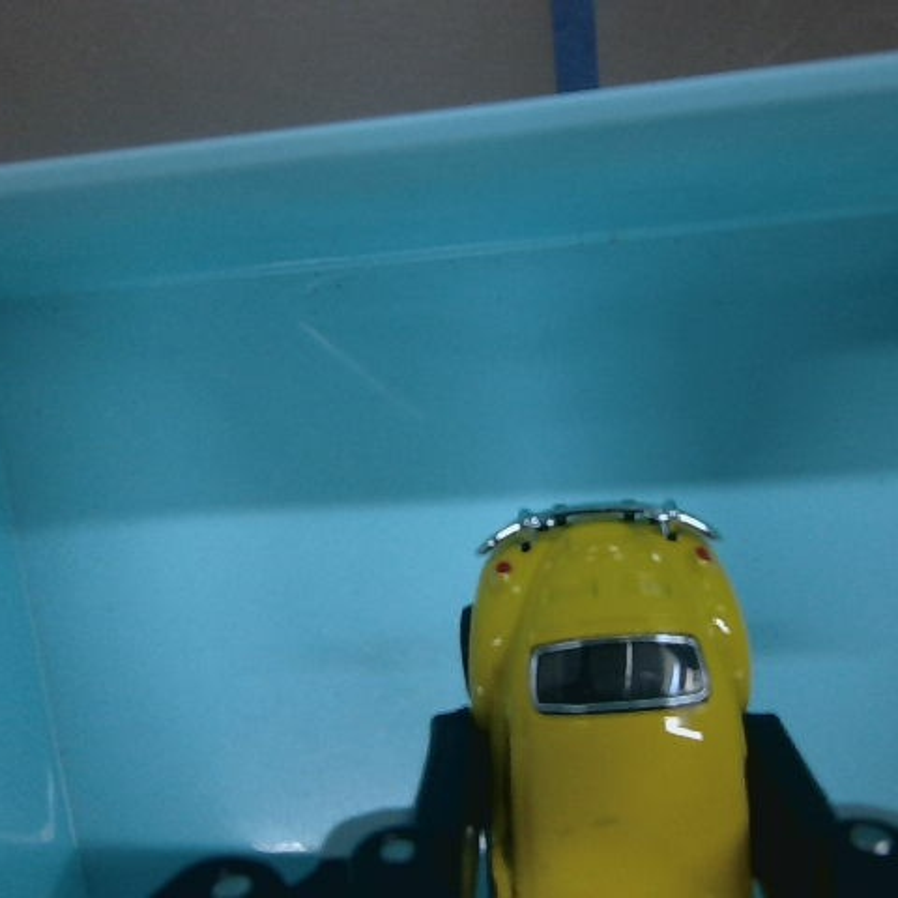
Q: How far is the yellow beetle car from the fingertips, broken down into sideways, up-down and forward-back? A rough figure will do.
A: The yellow beetle car is 0.00 m left, 0.03 m up and 0.02 m back.
